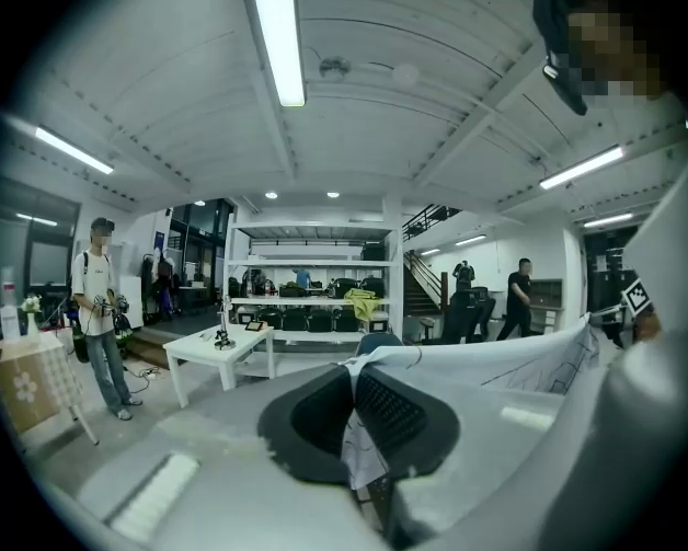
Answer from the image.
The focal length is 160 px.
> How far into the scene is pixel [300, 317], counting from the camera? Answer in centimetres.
179.6cm
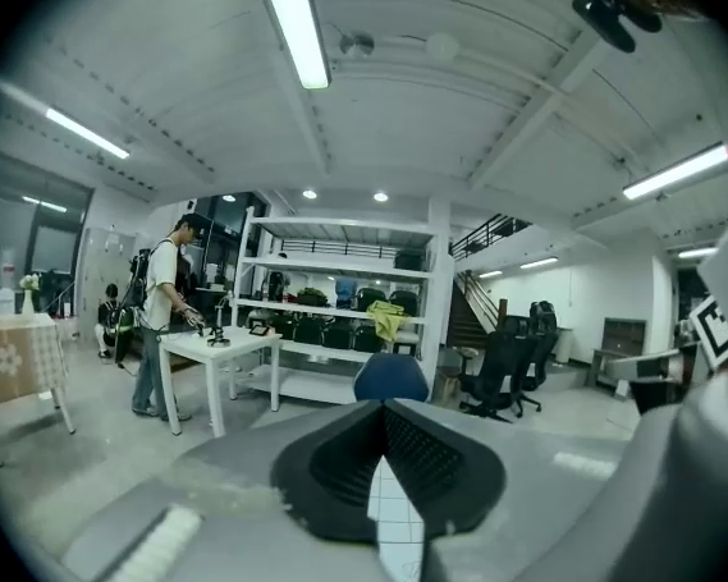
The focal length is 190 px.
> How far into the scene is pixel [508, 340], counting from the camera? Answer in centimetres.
124.9cm
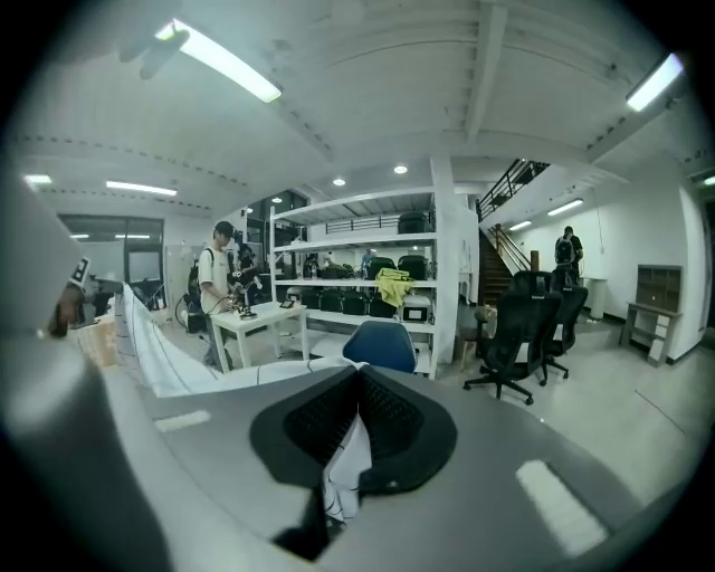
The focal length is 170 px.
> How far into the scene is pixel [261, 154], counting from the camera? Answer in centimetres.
187.8cm
